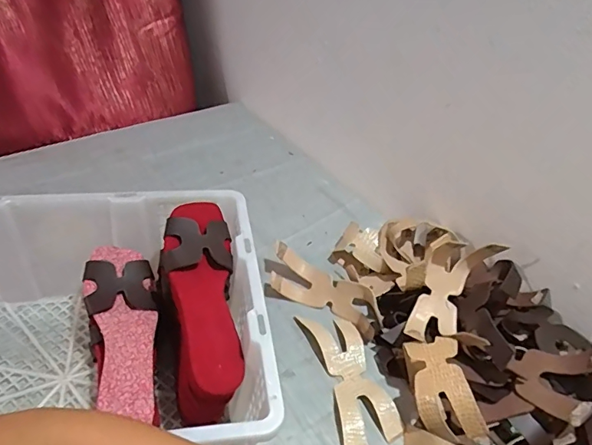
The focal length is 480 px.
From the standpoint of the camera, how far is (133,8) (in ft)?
3.339

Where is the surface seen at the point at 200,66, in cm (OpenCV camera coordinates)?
(-22.2, -36.3, 111.0)

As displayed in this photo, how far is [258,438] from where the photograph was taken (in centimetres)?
40.9

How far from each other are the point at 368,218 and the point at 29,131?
71.3 centimetres

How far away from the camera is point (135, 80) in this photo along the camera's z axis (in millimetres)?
1047

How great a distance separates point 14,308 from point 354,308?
0.483 m

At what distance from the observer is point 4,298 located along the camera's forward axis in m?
0.660

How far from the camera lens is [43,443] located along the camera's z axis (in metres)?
0.318

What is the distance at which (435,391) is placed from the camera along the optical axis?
55.0 cm

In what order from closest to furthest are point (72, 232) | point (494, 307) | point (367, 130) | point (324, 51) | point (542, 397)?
point (542, 397), point (72, 232), point (494, 307), point (367, 130), point (324, 51)

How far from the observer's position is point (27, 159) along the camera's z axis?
0.914 m

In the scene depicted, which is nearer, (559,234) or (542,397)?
(542,397)

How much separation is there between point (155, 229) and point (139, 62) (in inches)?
22.41

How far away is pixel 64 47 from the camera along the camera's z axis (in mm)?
962

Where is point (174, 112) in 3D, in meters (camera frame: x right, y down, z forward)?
(-0.286, -0.259, 1.119)

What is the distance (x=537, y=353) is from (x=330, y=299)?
0.283 meters

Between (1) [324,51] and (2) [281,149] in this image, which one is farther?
(1) [324,51]

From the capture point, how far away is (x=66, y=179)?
0.896m

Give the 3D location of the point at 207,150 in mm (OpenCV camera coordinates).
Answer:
(-187, -151, 1004)

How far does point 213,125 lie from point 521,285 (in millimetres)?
704

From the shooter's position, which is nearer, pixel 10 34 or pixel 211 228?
pixel 211 228

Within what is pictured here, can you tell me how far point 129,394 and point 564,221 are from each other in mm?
573

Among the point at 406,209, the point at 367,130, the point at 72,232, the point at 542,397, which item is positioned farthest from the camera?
the point at 367,130
